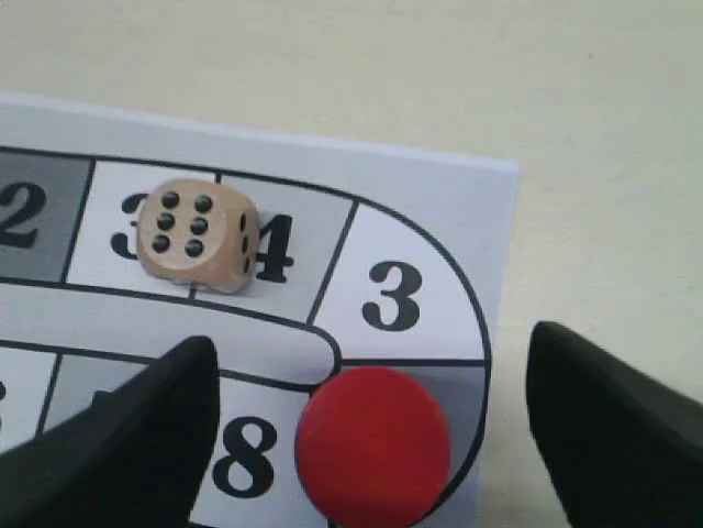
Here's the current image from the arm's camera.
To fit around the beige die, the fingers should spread 3.7 cm.
